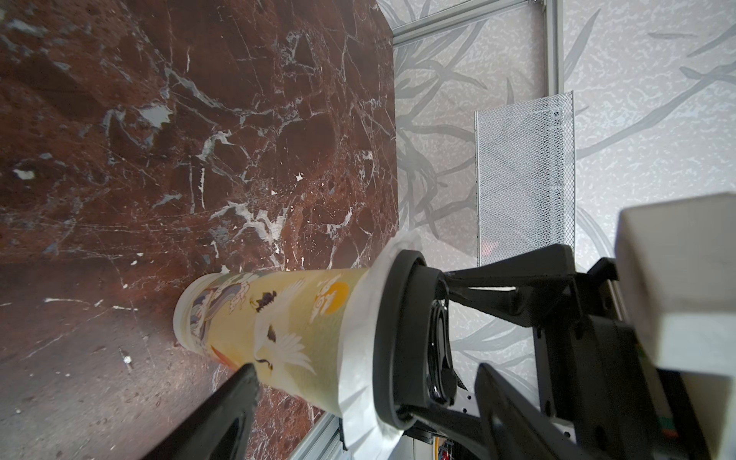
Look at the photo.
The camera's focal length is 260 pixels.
**Question:** For this image, is the camera closer to the milk tea cup at pixel [278, 319] or not, when compared with the leak-proof paper at pixel [359, 359]?
**Answer:** nope

**Question:** The black lid at pixel [397, 319] to the milk tea cup at pixel [278, 319], how far? Roughly is fine.
**Answer:** 7 cm

**Question:** Which of these is closer to the viewer: pixel [465, 109] or the black lid at pixel [397, 319]?
**Answer:** the black lid at pixel [397, 319]

**Question:** Determine whether pixel [497, 431] or pixel [672, 81] is closer to the camera.
**Answer:** pixel [497, 431]

**Question:** Tell me if pixel [521, 396] is nearer to the camera than 15 cm.
**Answer:** yep

